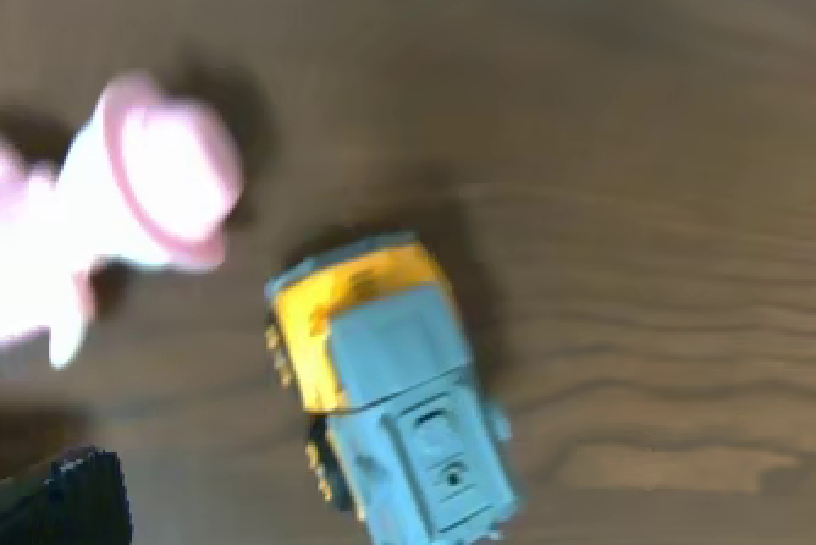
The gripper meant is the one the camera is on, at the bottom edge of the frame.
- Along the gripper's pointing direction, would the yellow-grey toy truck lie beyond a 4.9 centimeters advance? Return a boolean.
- true
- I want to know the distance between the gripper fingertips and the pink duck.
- 20 centimeters
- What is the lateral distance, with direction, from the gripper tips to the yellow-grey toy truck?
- left: 3 centimeters
